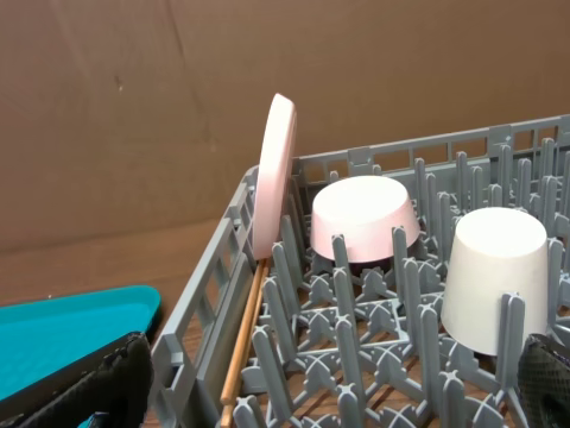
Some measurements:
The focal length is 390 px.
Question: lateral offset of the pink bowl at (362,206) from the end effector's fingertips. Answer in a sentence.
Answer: The arm's lateral step to align the jaws with the pink bowl at (362,206) is 2.6 cm right.

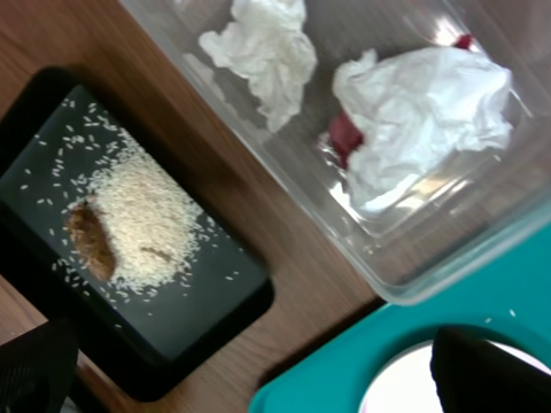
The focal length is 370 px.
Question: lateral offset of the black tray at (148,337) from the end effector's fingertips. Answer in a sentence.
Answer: The arm's lateral step to align the jaws with the black tray at (148,337) is 11.0 cm left.

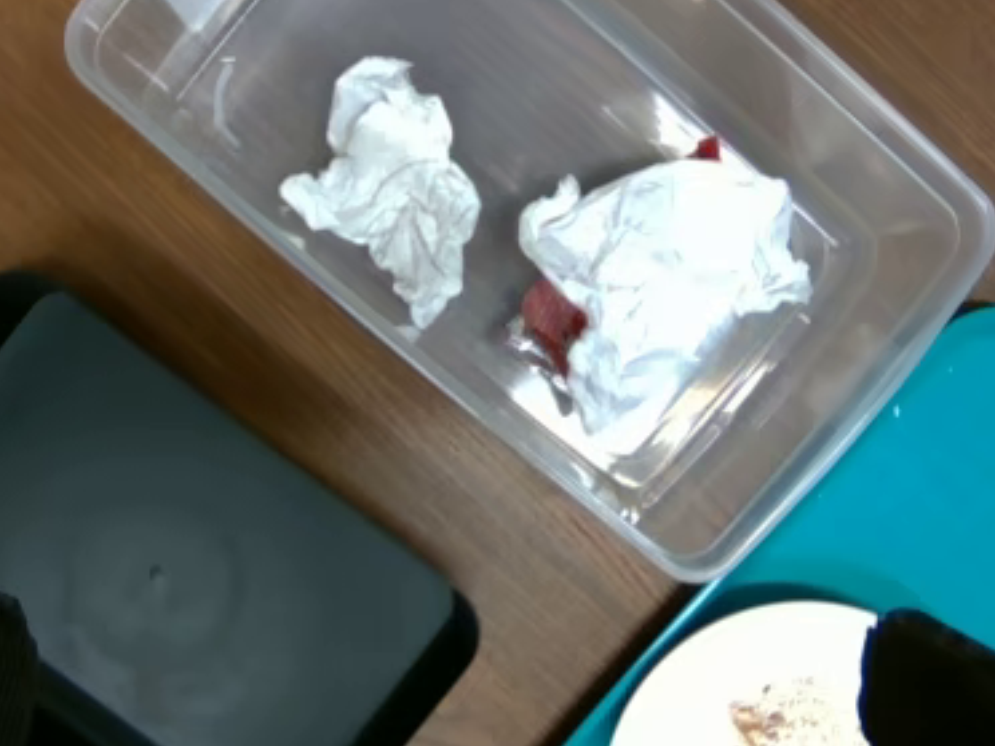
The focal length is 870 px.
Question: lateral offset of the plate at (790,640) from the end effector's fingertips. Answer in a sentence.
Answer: The arm's lateral step to align the jaws with the plate at (790,640) is 16.2 cm right.

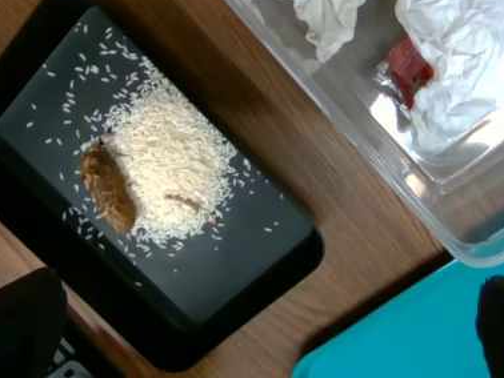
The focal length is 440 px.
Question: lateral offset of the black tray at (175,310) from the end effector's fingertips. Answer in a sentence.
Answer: The arm's lateral step to align the jaws with the black tray at (175,310) is 8.8 cm left.

